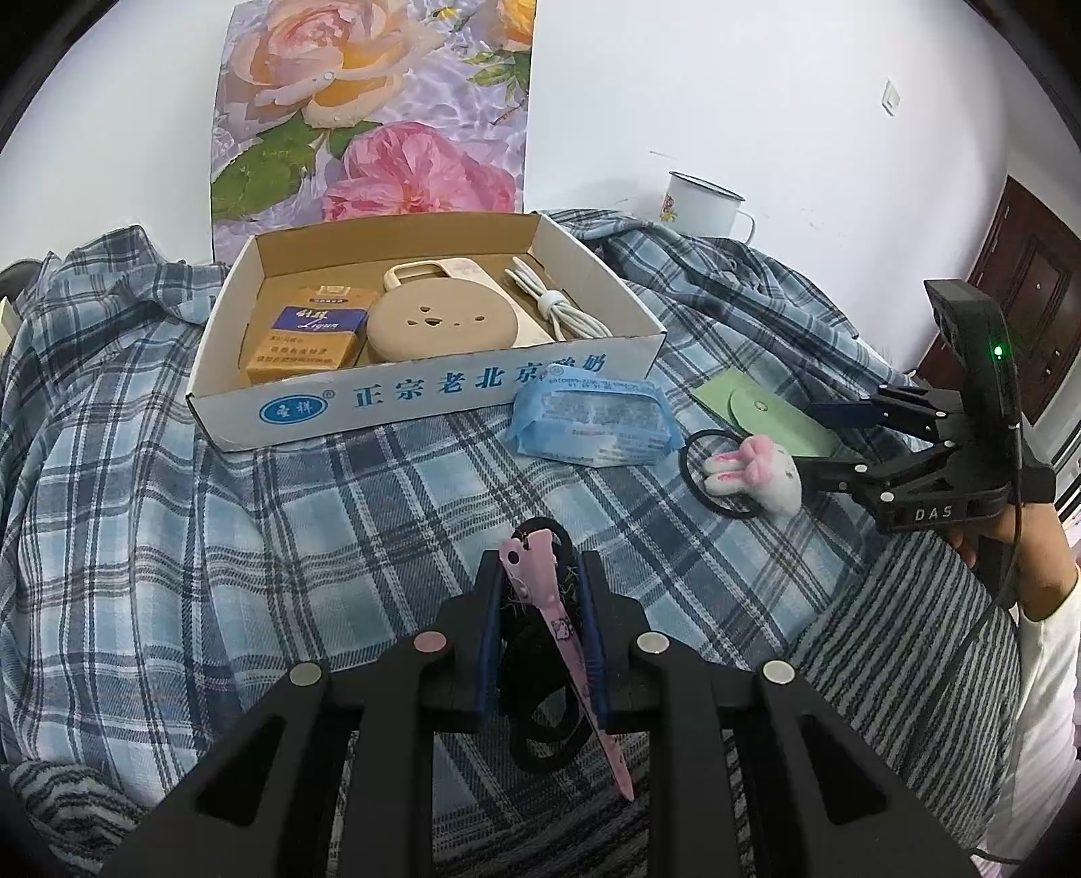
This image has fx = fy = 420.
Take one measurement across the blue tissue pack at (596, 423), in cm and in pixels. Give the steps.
Actual size: about 4.0 cm
Endpoints: (589, 465), (605, 379)
Apparent size = sqrt((605 - 589)^2 + (465 - 379)^2) = 87 px
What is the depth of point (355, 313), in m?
0.21
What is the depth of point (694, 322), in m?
0.29
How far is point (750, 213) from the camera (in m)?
0.61
